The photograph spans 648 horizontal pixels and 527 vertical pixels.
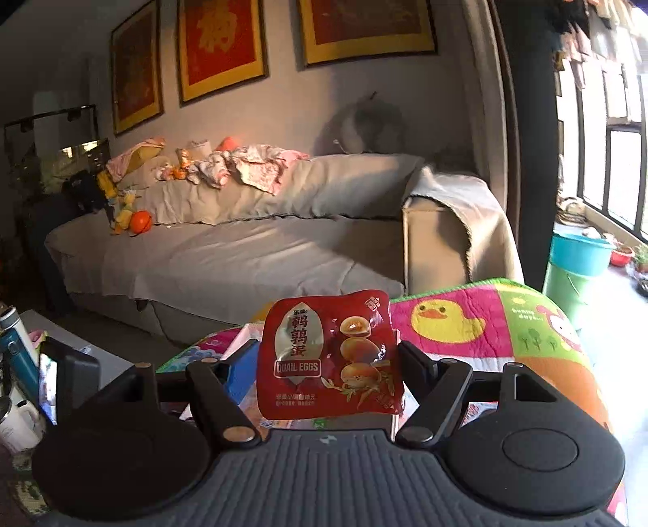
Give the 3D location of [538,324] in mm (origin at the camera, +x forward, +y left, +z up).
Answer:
(391, -334, -79)

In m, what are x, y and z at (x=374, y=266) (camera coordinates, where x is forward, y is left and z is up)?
(0.845, -0.130, 0.020)

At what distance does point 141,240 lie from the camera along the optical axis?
4.694ft

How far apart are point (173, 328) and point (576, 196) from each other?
4.014 meters

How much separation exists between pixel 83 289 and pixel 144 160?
967mm

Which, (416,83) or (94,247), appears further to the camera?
(94,247)

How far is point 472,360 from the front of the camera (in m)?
0.360

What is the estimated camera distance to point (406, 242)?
0.707 m

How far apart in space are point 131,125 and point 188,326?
187.2cm

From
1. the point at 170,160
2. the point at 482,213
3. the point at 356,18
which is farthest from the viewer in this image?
the point at 170,160

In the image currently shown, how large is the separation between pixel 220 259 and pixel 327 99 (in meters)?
0.983

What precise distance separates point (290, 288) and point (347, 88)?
1.093 metres

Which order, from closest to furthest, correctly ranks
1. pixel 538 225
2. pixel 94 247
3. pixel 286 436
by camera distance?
1. pixel 286 436
2. pixel 538 225
3. pixel 94 247

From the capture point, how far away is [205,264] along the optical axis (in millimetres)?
1010

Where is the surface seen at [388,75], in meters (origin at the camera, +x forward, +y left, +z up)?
(1.212, -0.291, 0.962)

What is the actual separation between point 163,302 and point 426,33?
1.720 meters

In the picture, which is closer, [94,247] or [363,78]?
[363,78]

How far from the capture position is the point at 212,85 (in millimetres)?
1509

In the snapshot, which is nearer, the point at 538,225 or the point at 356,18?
the point at 538,225

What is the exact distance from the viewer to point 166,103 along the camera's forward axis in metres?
1.664

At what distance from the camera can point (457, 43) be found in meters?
0.805

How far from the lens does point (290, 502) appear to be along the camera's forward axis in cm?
3.8

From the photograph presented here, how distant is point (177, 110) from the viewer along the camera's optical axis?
5.450 ft
